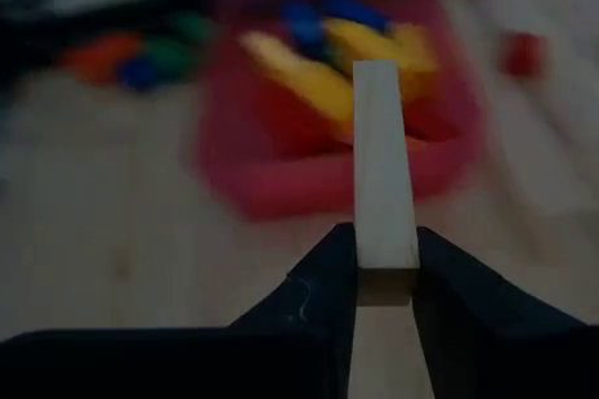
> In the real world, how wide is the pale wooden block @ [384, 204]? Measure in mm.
13 mm
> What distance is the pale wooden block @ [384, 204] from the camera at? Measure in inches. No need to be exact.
4 in
